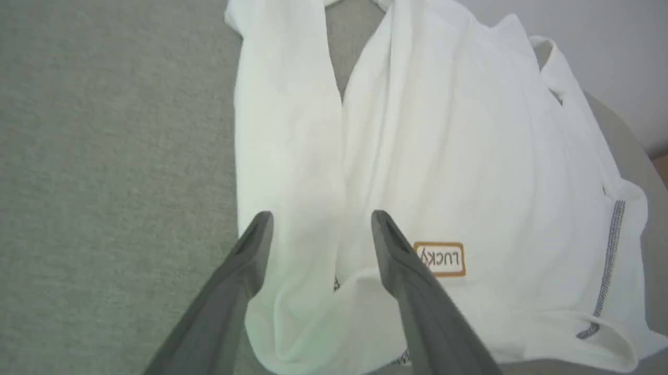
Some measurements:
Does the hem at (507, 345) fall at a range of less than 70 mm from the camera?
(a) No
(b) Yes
a
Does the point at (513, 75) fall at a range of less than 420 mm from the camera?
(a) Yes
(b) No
a
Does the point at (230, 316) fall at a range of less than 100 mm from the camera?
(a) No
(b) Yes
b
